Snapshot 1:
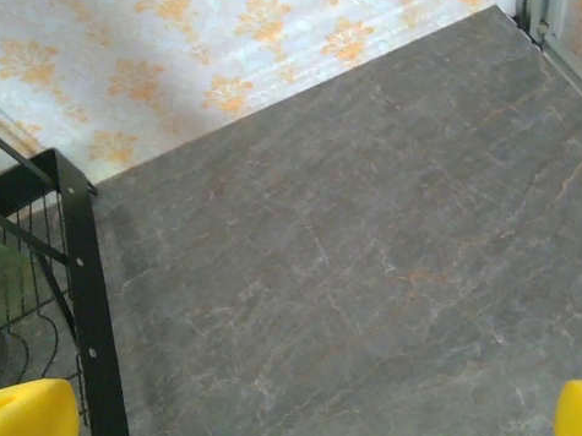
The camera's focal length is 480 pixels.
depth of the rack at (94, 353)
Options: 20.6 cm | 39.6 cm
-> 39.6 cm
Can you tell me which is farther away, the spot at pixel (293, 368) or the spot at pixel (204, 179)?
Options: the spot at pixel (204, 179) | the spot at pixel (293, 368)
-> the spot at pixel (204, 179)
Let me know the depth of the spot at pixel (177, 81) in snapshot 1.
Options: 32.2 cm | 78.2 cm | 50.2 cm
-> 50.2 cm
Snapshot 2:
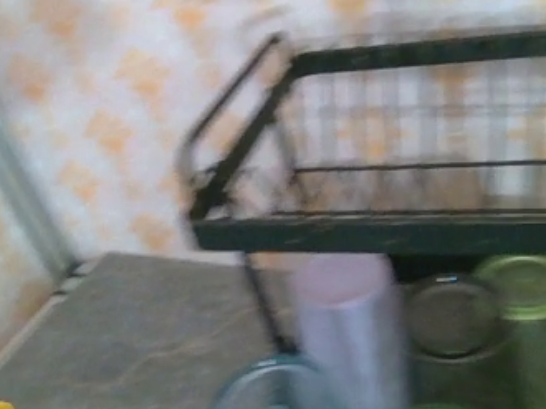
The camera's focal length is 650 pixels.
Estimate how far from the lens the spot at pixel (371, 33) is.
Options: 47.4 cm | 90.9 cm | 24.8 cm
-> 47.4 cm
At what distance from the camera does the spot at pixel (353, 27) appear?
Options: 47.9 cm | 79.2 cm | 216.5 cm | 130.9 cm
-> 47.9 cm
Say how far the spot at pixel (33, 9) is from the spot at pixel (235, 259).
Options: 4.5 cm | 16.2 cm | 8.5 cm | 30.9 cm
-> 30.9 cm
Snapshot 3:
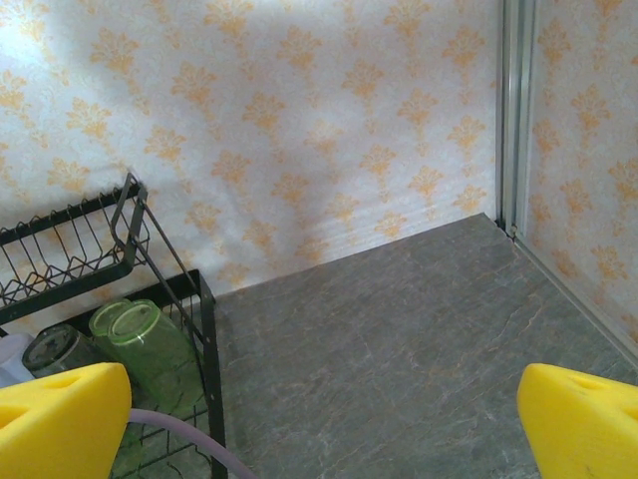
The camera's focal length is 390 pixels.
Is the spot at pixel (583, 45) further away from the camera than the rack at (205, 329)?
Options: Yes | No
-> No
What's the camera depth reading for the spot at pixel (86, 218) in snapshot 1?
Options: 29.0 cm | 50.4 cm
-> 50.4 cm
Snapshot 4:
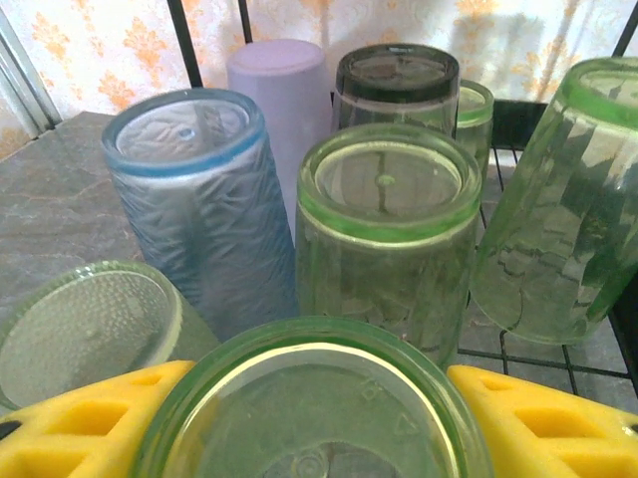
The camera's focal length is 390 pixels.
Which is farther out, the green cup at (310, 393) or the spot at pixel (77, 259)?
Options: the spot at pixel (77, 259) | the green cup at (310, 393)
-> the spot at pixel (77, 259)
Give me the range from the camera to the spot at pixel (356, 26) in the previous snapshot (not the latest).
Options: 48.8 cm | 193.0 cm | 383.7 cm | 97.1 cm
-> 48.8 cm
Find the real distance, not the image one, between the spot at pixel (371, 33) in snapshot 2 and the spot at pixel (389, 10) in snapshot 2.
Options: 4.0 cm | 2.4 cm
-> 2.4 cm
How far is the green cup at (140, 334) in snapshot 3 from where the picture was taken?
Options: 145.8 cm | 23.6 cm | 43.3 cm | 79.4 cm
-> 43.3 cm
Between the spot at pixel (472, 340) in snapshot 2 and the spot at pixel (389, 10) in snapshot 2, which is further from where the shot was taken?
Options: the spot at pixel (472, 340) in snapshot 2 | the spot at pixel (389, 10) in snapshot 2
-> the spot at pixel (389, 10) in snapshot 2
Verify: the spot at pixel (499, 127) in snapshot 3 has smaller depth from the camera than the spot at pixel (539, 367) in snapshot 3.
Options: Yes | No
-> No
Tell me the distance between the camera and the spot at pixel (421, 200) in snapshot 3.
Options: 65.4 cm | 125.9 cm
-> 65.4 cm
